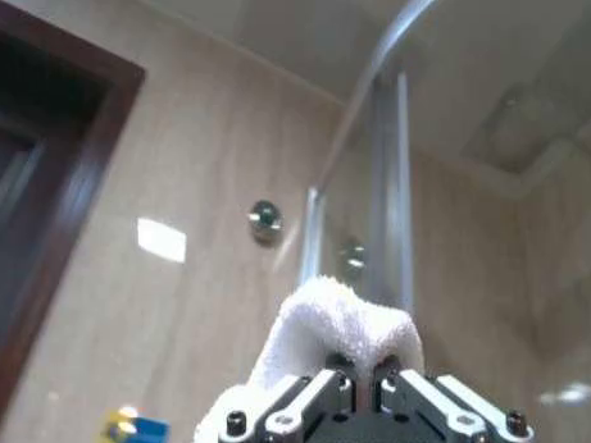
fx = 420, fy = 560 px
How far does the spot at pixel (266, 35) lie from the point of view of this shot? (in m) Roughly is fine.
approximately 1.32 m
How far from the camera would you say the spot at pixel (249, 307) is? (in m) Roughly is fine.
approximately 1.02 m
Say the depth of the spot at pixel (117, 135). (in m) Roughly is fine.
approximately 1.11 m
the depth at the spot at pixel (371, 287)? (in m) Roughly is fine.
approximately 0.68 m
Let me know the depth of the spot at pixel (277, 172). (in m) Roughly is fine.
approximately 1.23 m
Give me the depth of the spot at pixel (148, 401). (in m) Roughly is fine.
approximately 0.86 m
